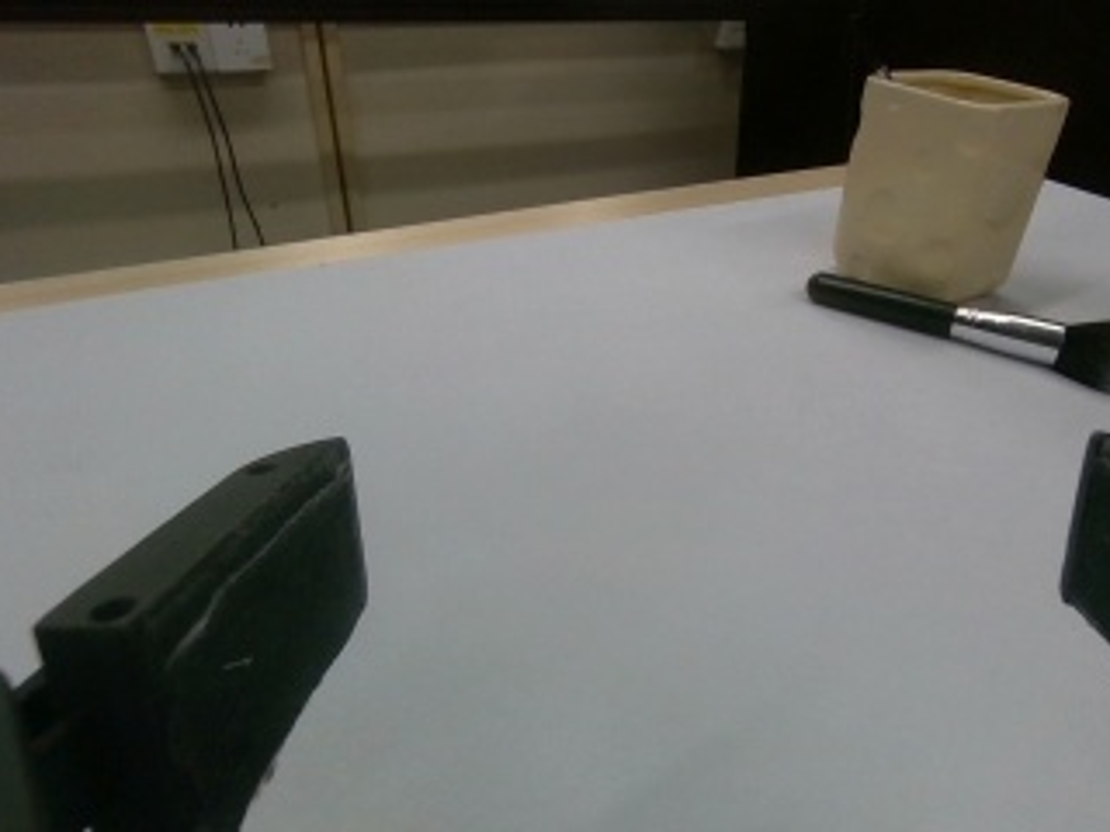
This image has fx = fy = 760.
> For a 0.07 m opening, is the cup near <959, 130> narrow enough? (Y/N)
N.
> distance from the cup near <959, 130> to the black makeup brush near <1094, 351>? Report lengths in metres. Roughly is fine.
0.12
> How far does the cup near <959, 130> lie from the point of view of this shot? Report lengths in metres. Roughly is fine.
0.36
> How far away does the black makeup brush near <1094, 351> sit from the point where this was shot? Report lengths in metres. Roughly is fine.
0.35
